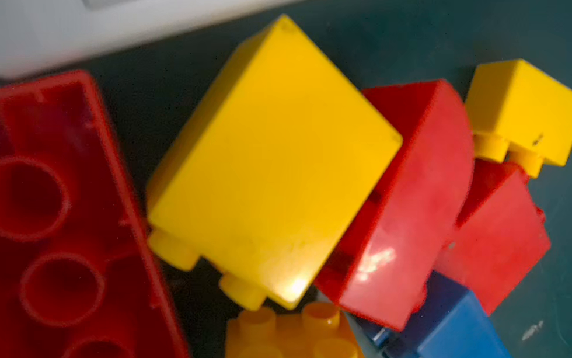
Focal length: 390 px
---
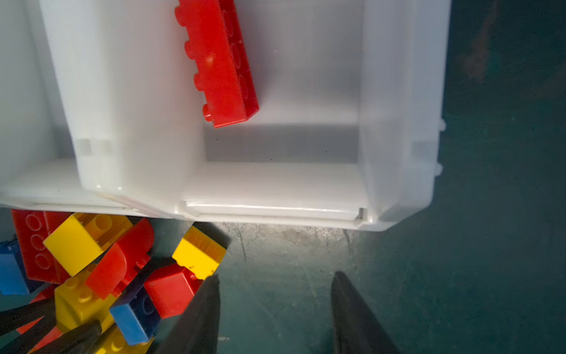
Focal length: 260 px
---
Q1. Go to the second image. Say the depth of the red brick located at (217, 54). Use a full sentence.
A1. The red brick located at (217, 54) sits 119 mm from the camera.

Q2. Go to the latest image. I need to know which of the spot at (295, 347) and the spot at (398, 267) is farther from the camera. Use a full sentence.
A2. For the spot at (295, 347) versus the spot at (398, 267), the deeper object is the spot at (295, 347).

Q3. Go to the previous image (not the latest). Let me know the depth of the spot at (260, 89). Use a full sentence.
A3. Seen from the camera, the spot at (260, 89) lies at a depth of 67 mm.

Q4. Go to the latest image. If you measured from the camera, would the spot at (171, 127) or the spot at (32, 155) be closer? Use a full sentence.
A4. Between the spot at (32, 155) and the spot at (171, 127), the nearer to the camera turns out to be the spot at (171, 127).

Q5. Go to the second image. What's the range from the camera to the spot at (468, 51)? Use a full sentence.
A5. The distance from the camera to the spot at (468, 51) is 138 mm.

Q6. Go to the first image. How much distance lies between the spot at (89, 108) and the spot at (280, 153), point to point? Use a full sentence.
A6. Going straight from the spot at (89, 108) to the spot at (280, 153) covers 34 mm.

